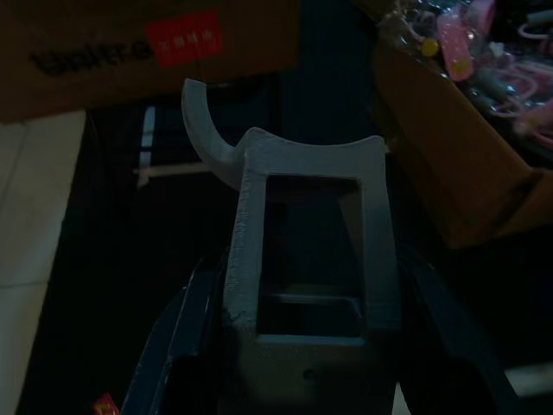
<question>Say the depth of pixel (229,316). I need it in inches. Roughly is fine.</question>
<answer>3in</answer>
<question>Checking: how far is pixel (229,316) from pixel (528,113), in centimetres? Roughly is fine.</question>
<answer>67cm</answer>
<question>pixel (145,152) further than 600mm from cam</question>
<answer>yes</answer>
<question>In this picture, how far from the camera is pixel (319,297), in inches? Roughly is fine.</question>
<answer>3in</answer>
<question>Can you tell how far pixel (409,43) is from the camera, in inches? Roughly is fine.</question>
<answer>27in</answer>
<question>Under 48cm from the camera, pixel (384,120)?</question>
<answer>no</answer>
